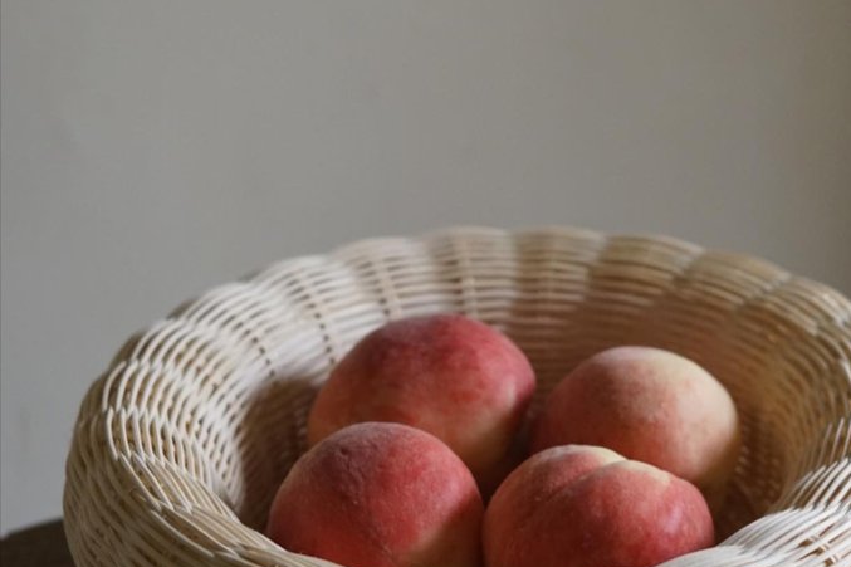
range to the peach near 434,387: 955 mm
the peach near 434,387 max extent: 77 mm
